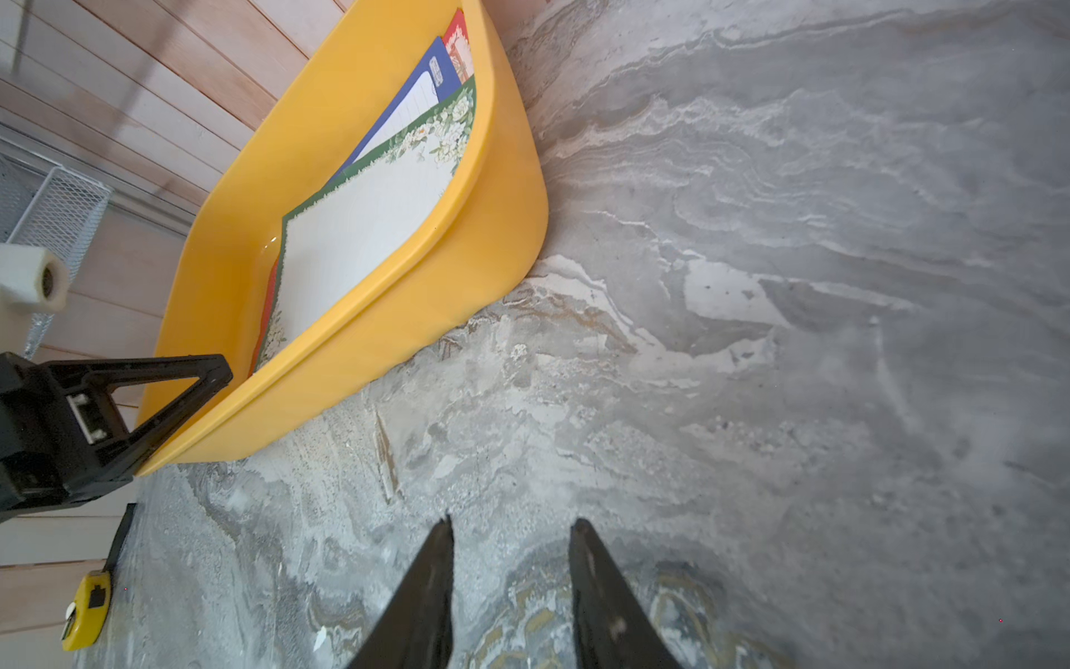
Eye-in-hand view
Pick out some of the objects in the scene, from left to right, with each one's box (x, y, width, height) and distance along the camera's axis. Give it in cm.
1. yellow tape measure: [62, 504, 74, 147]; 38.9 cm
2. blue book: [330, 37, 131, 143]; 27.1 cm
3. red book: [442, 9, 32, 75]; 25.7 cm

